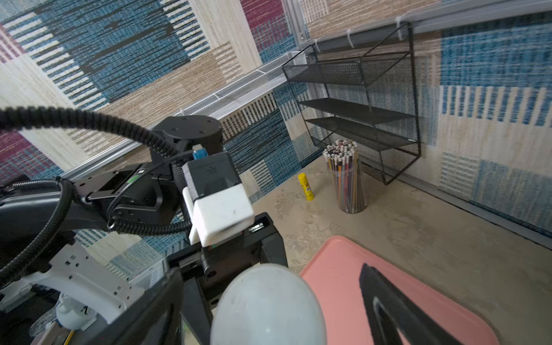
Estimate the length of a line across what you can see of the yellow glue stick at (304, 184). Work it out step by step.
Real span ≈ 10.0 cm
Edge pixels: (300, 173), (311, 200)
Apparent span = √((311 − 300)² + (200 − 173)²) = 29 px
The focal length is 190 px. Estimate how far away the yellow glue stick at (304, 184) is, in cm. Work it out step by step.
Distance from the camera = focal length × real span / apparent span = 190 × 10.0 / 29 = 65.5 cm
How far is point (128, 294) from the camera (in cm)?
42.0
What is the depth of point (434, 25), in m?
0.317
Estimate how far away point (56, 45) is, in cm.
46.7
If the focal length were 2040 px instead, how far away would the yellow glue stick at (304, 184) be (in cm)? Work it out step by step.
Distance from the camera = focal length × real span / apparent span = 2040 × 10.0 / 29 = 703.4 cm
